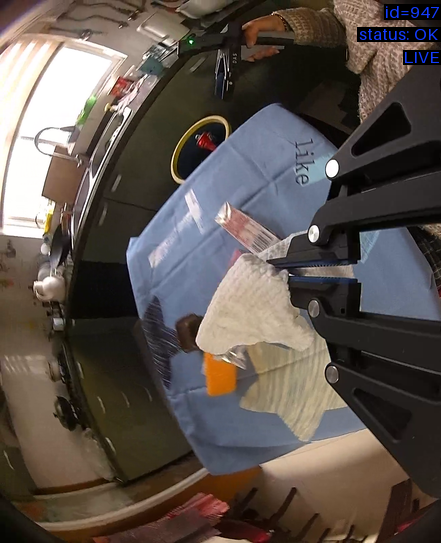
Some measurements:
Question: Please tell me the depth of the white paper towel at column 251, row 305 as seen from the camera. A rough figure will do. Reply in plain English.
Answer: Seen from the camera, the white paper towel at column 251, row 305 lies at a depth of 11 centimetres.

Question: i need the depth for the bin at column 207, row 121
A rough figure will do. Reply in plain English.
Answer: The range from the camera to the bin at column 207, row 121 is 51 centimetres.

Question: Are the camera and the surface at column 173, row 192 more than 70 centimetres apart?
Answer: yes

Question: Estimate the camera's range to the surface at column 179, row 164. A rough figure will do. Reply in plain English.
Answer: The depth at the surface at column 179, row 164 is 59 centimetres.

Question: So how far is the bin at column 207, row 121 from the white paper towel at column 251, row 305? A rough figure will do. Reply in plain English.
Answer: The distance separating the bin at column 207, row 121 and the white paper towel at column 251, row 305 is roughly 62 centimetres.

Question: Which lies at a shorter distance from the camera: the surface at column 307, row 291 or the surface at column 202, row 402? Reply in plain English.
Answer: Of the surface at column 307, row 291 and the surface at column 202, row 402, nearest the camera position is the surface at column 307, row 291.

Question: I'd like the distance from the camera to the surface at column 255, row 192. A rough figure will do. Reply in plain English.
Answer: The estimated depth of the surface at column 255, row 192 from the camera is 34 centimetres.

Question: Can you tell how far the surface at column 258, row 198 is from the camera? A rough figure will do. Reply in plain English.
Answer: Looking through the camera, the surface at column 258, row 198 is about 33 centimetres away.

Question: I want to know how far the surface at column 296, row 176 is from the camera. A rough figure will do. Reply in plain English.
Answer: Along the camera's viewing axis, the surface at column 296, row 176 is 29 centimetres out.

